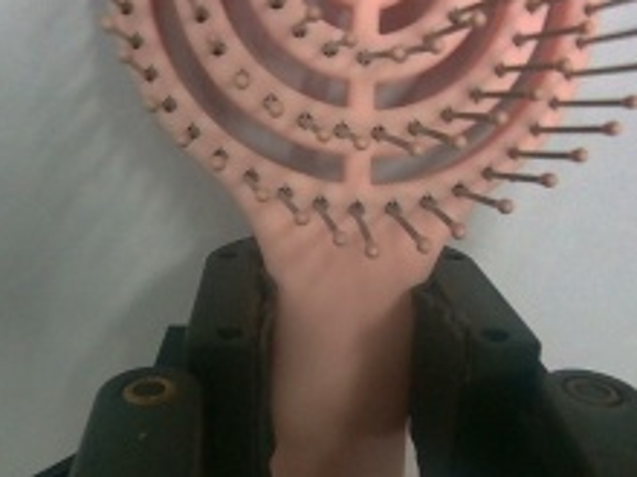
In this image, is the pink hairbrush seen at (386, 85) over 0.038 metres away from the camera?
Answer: Yes
